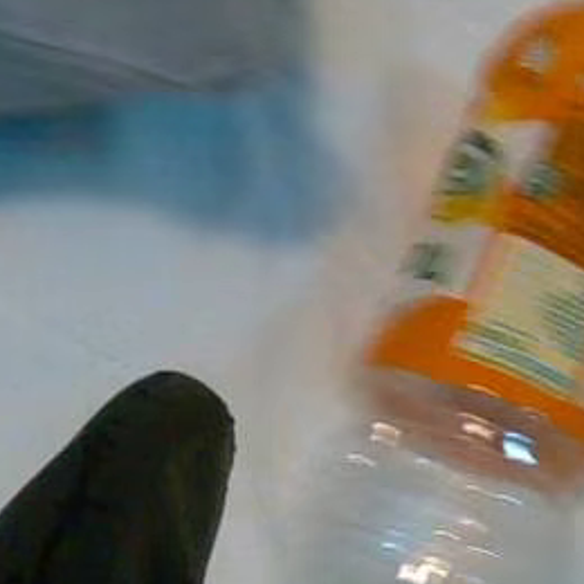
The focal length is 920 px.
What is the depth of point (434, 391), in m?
0.17
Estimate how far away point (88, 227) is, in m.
0.21
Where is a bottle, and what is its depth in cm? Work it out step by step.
Location: (434, 528)
Endpoints: (363, 404), (574, 492)
Span in the image = √((574 - 363)² + (492 - 404)²) = 229 px
True span ≈ 4.7 cm
Depth = focal length · true span / span in the image = 920 · 4.7 / 229 = 18.9 cm
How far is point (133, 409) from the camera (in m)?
0.09
